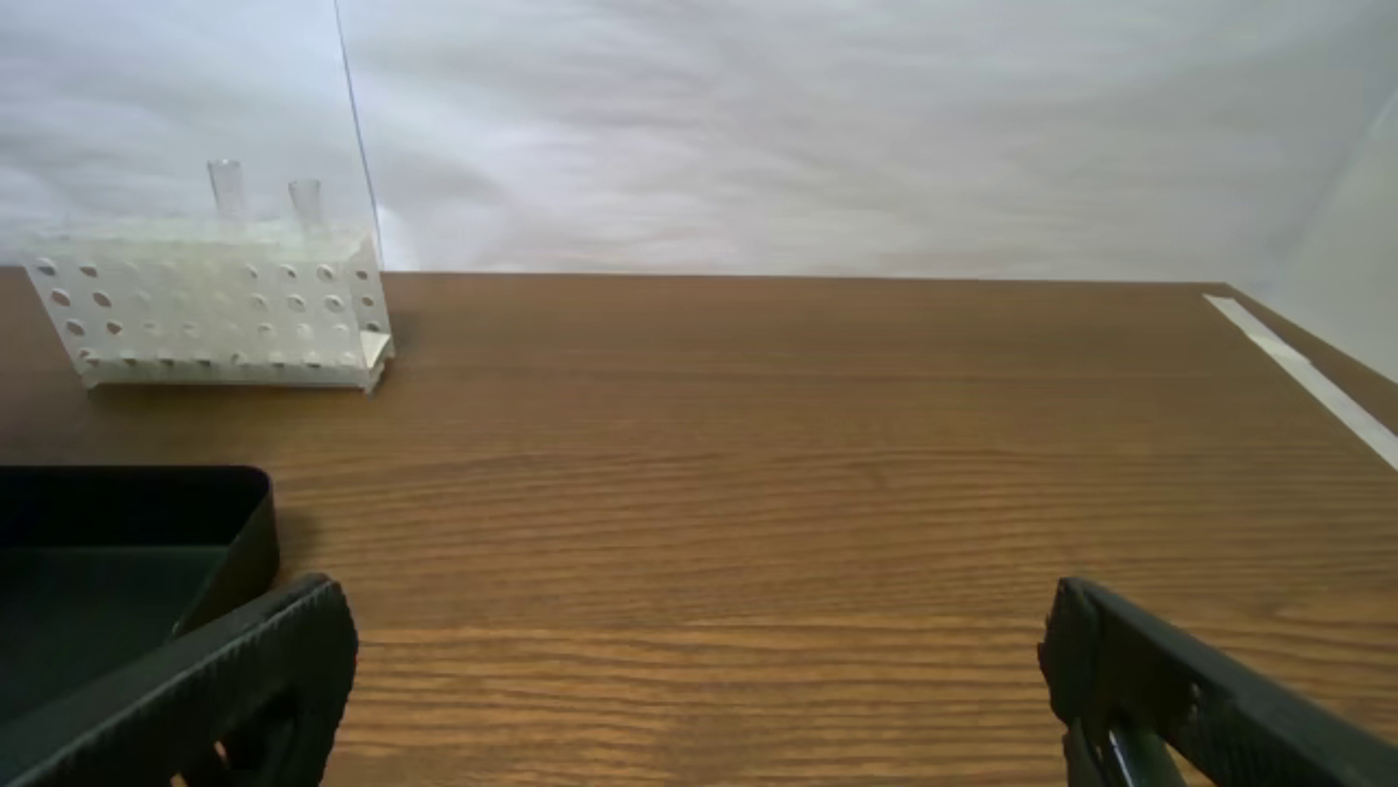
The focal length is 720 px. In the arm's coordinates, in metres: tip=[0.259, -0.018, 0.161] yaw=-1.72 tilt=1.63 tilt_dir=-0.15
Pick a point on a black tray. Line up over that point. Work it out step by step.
Black tray: pixel (138, 545)
Going straight down, the gripper lands: below the image
Error right in the image ≈ -0.260 m
Error up in the image ≈ 0.156 m
Image right, in the arm's axes = (cos(yaw), sin(yaw)) = (cos(-1.72), sin(-1.72)) = (-0.149, -0.989)
Image up, in the arm's axes = (-sin(yaw), cos(yaw)) = (0.989, -0.149)
Move = error right × image right + error up × image up = -0.260 × (-0.149, -0.989) + 0.156 × (0.989, -0.149) = (0.193, 0.234) m
Goal = tip + move = (0.259, -0.018) + (0.193, 0.234) = (0.452, 0.216) m
Length of the move = √(0.193² + 0.234²) = 0.303 m
Lined up already (within 0.02 m)? 0.303 ≥ 0.02, so no
